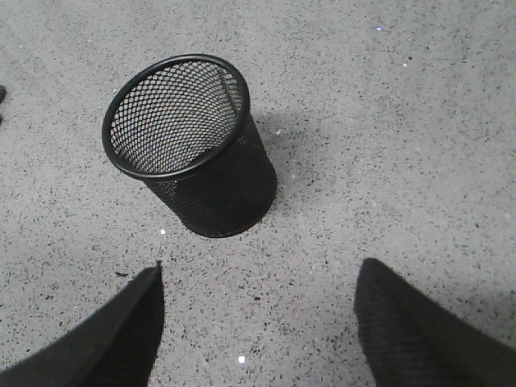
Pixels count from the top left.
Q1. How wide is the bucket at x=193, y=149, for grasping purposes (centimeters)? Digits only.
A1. 8.2

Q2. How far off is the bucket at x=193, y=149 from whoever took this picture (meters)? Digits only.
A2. 0.312

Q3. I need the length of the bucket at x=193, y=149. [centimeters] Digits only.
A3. 12.3

